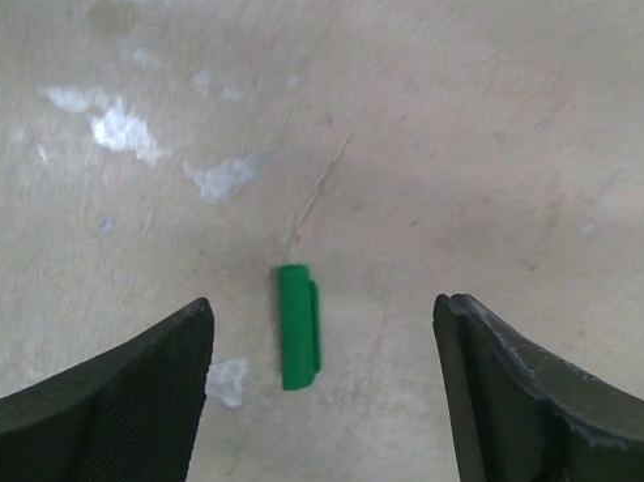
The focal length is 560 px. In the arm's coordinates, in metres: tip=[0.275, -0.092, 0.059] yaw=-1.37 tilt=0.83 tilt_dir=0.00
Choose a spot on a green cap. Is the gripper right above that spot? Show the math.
Green cap: at (301, 349)
Going straight down, the gripper lands at: (312, 277)
Gap right in the image ≈ -0.004 m
Gap up in the image ≈ -0.026 m
Image right, in the arm's axes = (cos(yaw), sin(yaw)) = (cos(-1.37), sin(-1.37)) = (0.199, -0.980)
Image up, in the arm's axes = (-sin(yaw), cos(yaw)) = (0.980, 0.199)
Move = gap right × image right + gap up × image up = -0.004 × (0.199, -0.980) + (-0.026) × (0.980, 0.199) = (-0.026, -0.001) m
Target = tip + move = (0.275, -0.092) + (-0.026, -0.001) = (0.249, -0.093) m
Length of the move = √((-0.026)² + (-0.001)²) = 0.026 m
Lined up (within 0.02 m)? 0.026 ≥ 0.02, so no
